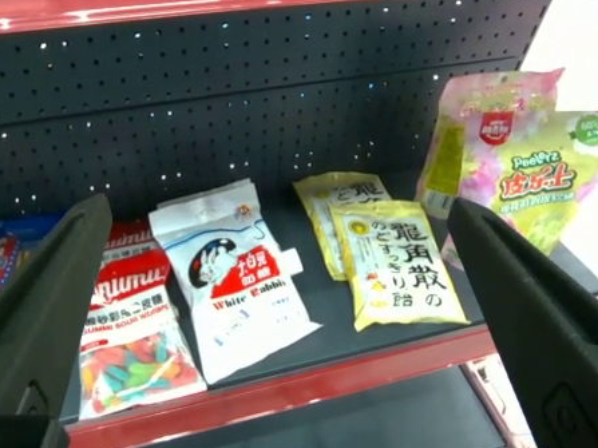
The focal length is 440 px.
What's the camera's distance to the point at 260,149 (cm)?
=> 62.3cm, roughly.
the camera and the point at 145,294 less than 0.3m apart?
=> No
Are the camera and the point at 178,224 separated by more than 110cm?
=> No
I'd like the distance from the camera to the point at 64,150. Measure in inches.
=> 20.4in.
